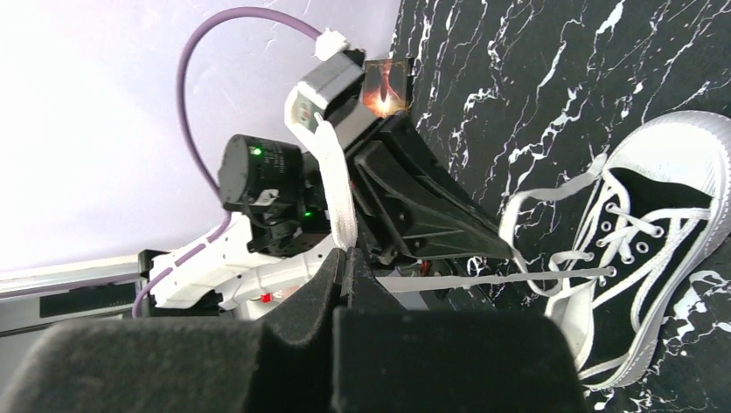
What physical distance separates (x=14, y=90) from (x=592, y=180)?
2.553 ft

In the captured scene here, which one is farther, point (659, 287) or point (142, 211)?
point (142, 211)

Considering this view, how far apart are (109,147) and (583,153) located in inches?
28.51

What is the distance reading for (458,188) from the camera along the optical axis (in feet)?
0.88

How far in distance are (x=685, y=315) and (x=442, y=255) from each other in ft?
0.69

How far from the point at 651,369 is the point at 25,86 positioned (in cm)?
85.8

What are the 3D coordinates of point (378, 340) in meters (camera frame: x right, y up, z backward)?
(0.001, -0.011, -0.032)

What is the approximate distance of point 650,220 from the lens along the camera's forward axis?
10.82 inches

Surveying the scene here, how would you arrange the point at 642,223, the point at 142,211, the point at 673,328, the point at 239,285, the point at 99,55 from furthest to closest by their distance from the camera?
the point at 142,211
the point at 99,55
the point at 239,285
the point at 673,328
the point at 642,223

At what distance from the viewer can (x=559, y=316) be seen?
1.087 feet

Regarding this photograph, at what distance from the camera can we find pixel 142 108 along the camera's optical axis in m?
0.64

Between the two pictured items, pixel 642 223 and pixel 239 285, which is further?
pixel 239 285

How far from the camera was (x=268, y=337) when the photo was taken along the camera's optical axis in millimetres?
40

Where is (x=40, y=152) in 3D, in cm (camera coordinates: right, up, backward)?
(-53.9, 9.0, -62.4)

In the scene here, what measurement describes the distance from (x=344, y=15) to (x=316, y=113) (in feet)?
1.71

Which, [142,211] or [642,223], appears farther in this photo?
[142,211]

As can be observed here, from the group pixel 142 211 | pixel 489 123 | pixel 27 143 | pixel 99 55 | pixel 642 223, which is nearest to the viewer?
pixel 642 223

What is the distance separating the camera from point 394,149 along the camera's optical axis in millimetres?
267

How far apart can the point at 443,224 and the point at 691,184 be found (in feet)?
0.56

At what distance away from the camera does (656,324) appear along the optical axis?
0.30 m

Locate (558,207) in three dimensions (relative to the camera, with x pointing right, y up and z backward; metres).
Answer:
(0.205, -0.001, -0.400)

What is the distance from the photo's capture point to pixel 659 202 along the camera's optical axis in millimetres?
274

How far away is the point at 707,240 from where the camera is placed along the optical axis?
262 mm
